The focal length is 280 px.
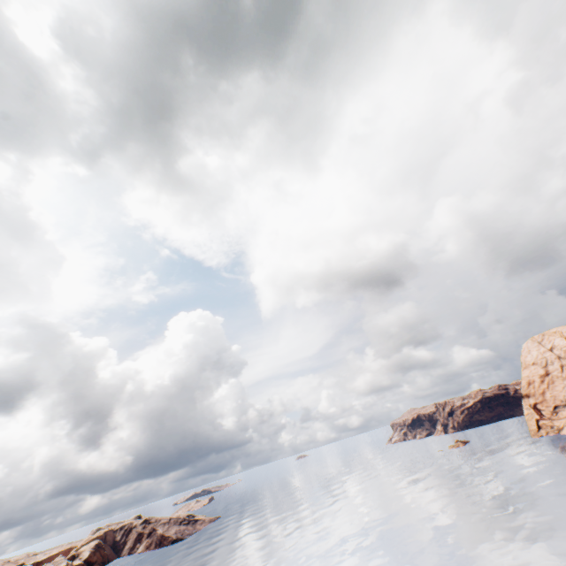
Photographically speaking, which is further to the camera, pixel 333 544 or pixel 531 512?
pixel 333 544

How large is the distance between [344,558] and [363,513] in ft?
76.6

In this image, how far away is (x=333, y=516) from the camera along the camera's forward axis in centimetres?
7338

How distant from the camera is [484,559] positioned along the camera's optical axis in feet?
118

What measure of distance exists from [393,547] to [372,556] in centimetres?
384

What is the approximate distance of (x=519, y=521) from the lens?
139 feet

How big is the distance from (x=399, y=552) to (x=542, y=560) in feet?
64.7

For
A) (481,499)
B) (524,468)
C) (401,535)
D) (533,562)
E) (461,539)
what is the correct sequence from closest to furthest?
(533,562) < (461,539) < (401,535) < (481,499) < (524,468)

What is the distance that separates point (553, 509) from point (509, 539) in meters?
10.6

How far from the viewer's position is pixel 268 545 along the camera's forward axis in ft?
221

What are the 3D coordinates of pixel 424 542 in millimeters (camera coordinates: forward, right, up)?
(44938, 22539, -41216)

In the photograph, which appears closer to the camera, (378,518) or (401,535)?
(401,535)

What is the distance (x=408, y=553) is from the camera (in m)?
43.4

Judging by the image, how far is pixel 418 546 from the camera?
44.2m

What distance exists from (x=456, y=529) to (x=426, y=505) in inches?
637

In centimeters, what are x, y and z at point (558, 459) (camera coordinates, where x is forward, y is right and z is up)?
(6228, 6063, -3883)

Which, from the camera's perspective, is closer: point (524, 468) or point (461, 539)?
point (461, 539)

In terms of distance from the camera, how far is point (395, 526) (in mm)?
54500

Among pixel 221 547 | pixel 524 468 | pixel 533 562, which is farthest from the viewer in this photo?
pixel 221 547

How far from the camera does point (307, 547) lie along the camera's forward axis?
5816cm

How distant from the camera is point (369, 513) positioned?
66812 mm

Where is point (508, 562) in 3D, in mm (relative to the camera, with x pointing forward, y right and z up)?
(34062, 27090, -33583)

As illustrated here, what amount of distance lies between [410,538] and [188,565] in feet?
191
